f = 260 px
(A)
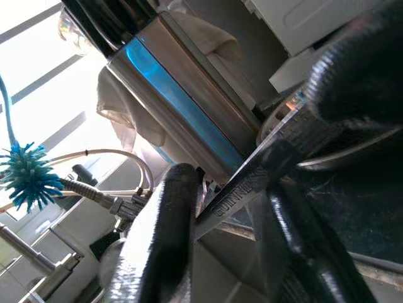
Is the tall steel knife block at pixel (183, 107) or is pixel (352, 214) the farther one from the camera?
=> the tall steel knife block at pixel (183, 107)
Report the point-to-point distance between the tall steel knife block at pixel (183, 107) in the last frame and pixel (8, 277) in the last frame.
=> 43.3 cm
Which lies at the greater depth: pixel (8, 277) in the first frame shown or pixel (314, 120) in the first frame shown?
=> pixel (8, 277) in the first frame shown
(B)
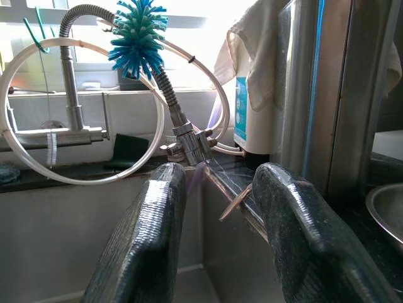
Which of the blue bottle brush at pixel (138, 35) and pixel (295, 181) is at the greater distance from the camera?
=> the blue bottle brush at pixel (138, 35)
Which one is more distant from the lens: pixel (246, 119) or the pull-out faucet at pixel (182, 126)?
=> pixel (246, 119)
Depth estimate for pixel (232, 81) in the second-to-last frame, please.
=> 50.0 cm
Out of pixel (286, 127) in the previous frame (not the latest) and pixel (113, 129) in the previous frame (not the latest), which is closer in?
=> pixel (286, 127) in the previous frame (not the latest)
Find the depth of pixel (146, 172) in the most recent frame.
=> 43.2 cm
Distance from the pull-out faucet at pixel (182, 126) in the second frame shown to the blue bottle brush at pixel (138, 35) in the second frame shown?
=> 11.0 cm
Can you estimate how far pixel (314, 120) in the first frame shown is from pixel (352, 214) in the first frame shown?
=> 14.8 cm
